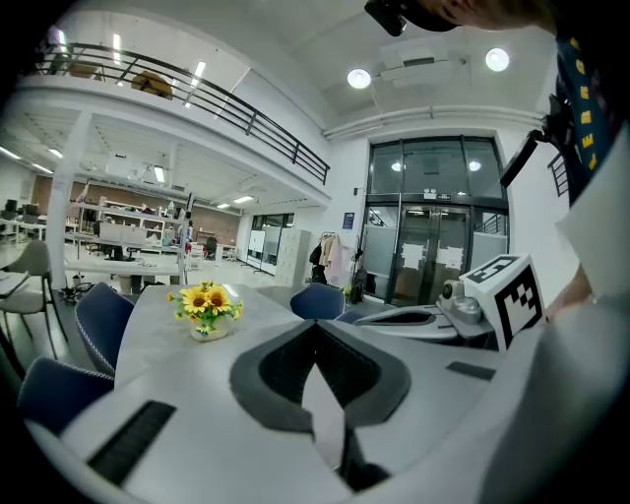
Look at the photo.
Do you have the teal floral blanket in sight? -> No
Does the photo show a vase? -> Yes
